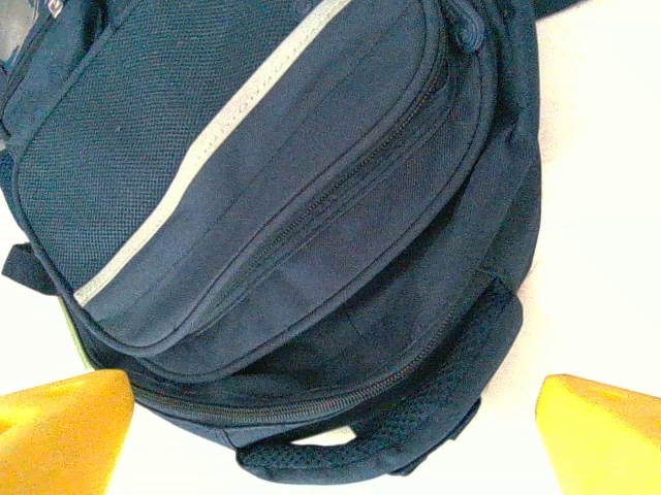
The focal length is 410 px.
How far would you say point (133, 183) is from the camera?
20.4cm

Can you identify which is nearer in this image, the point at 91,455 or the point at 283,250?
the point at 91,455

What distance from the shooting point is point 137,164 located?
203 millimetres

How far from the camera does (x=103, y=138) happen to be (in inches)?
8.32

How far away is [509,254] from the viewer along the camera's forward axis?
0.572 feet

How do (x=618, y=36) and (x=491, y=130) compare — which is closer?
(x=491, y=130)

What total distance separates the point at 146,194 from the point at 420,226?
0.135 meters

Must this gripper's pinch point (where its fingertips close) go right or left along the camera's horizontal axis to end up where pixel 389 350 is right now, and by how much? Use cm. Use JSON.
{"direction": "right", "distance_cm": 2.5}

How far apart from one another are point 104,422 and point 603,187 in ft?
0.735

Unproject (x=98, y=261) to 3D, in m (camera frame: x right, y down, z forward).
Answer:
(-0.124, 0.007, 0.218)

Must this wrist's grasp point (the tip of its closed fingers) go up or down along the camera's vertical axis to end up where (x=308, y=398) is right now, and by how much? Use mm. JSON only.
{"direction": "down", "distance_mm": 33}

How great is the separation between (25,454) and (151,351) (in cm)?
14.7

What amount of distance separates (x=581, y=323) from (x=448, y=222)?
9.4cm

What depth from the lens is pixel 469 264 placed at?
154 millimetres

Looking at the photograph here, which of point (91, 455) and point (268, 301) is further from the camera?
point (268, 301)

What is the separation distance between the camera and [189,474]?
27.5cm

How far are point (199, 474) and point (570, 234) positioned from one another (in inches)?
10.69

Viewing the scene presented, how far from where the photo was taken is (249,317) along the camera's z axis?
0.192m

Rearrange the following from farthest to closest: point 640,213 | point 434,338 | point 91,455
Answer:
point 640,213 → point 434,338 → point 91,455

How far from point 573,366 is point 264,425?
5.91 inches

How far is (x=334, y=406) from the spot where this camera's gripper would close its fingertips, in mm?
84

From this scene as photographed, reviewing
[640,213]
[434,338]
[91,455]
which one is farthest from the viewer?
[640,213]

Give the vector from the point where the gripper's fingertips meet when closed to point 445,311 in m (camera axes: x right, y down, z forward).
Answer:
(0.043, -0.009, 0.059)

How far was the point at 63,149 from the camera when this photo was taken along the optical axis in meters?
0.223

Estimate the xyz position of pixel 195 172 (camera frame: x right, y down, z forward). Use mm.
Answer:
(-60, -34, 183)

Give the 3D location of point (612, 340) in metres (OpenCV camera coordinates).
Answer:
(0.134, 0.044, 0.190)

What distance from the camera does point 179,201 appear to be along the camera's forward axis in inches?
7.44
